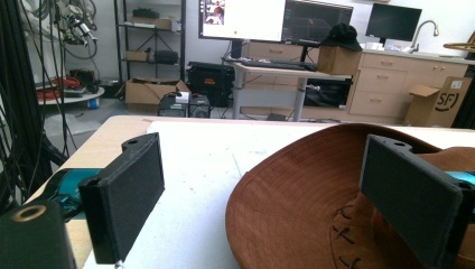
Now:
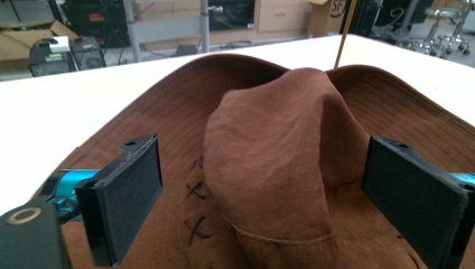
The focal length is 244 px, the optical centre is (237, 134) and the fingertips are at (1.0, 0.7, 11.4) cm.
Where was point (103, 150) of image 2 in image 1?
[262, 179]
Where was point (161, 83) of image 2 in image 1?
[308, 138]
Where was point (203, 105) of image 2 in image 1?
[339, 164]
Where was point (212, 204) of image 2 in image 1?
[363, 250]
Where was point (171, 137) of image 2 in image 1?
[311, 184]
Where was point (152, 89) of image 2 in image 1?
[299, 141]
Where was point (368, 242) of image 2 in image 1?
out of view
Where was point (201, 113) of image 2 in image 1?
[336, 170]
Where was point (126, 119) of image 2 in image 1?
[277, 160]
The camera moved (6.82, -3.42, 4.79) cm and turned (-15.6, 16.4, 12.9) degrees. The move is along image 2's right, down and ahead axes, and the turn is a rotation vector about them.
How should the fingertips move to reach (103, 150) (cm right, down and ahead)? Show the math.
In image 1: (262, 179)
Lens distortion: small
With the camera's turn undone = (262, 179) rotated by (15.6, -16.4, -12.9) degrees = (194, 113)
Disparity in x = 194 - 103 = 91 px
Pixels from centre = 194 - 237 = -43 px
Depth = (focal length * move right - pixels from centre * move ahead) / disparity = (244 * 6.82 - (-43) * 4.79) / 91 = (1664.08 - (-205.97)) / 91 = 1870.05 / 91 = 20.6 cm
Right of the camera = (x - centre x) * depth / focal length = (103 - 237) * 20.6 / 244 = -11.3 cm
Down from the camera = (y - centre y) * depth / focal length = (150 - 134) * 20.6 / 244 = 1.4 cm
From the fingertips = (right, down, depth) - fingertips = (-11.3, 1.4, 20.6) - (1.0, 0.7, 11.4) = (-12.3, 0.7, 9.2) cm
Between the fingers? no
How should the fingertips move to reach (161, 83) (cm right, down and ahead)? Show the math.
In image 1: (308, 138)
Lens distortion: small
With the camera's turn undone = (308, 138) rotated by (15.6, -16.4, -12.9) degrees = (229, 63)
Disparity in x = 229 - 161 = 68 px
Pixels from centre = 229 - 237 = -8 px
Depth = (focal length * move right - pixels from centre * move ahead) / disparity = (244 * 6.82 - (-8) * 4.79) / 68 = (1664.08 - (-38.32)) / 68 = 1702.4 / 68 = 25.0 cm
Right of the camera = (x - centre x) * depth / focal length = (161 - 237) * 25.0 / 244 = -7.8 cm
Down from the camera = (y - centre y) * depth / focal length = (83 - 134) * 25.0 / 244 = -5.2 cm
From the fingertips = (right, down, depth) - fingertips = (-7.8, -5.2, 25.0) - (1.0, 0.7, 11.4) = (-8.8, -5.9, 13.6) cm
Between the fingers? no
